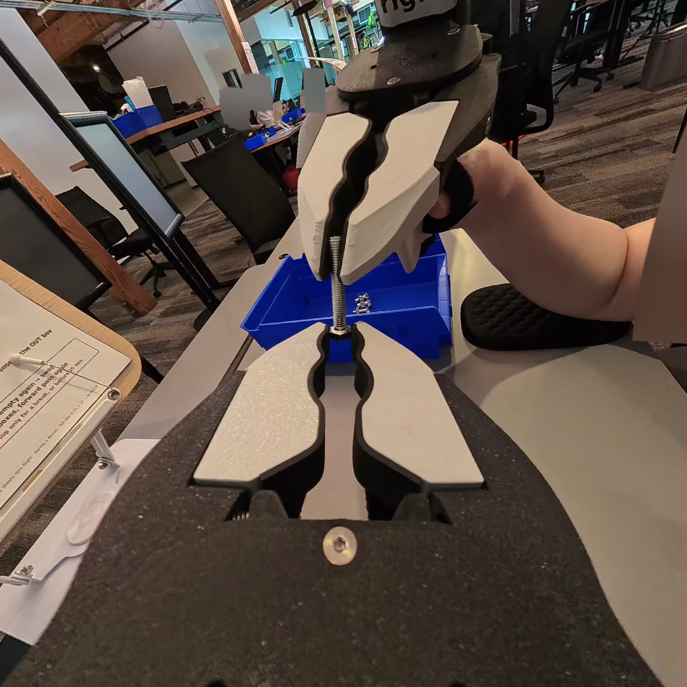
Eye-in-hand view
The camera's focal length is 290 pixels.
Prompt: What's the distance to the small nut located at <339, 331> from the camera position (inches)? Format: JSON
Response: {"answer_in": 5.1}

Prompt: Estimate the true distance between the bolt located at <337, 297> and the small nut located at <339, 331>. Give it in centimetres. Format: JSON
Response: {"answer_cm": 1.5}

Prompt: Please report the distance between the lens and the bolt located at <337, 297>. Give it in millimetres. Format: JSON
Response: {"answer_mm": 124}

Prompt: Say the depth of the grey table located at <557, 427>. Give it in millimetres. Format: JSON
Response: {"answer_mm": 292}

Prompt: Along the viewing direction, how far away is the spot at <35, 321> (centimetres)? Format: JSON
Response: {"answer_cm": 31.5}

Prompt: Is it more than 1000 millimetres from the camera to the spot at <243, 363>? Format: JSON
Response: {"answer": false}

